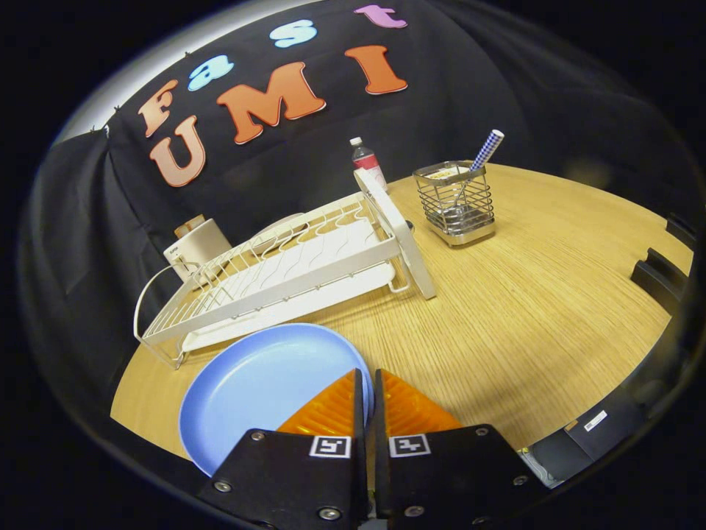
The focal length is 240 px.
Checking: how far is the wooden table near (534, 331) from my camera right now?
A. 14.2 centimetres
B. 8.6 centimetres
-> A. 14.2 centimetres
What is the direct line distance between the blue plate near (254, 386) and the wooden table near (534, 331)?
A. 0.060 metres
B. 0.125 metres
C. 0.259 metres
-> C. 0.259 metres
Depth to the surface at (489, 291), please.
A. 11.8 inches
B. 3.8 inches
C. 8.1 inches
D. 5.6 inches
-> C. 8.1 inches
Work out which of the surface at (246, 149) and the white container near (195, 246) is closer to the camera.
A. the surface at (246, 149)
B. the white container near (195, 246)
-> B. the white container near (195, 246)
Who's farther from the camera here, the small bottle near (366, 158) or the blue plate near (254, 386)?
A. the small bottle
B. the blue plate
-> A. the small bottle
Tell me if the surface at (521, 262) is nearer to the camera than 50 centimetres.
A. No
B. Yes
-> B. Yes
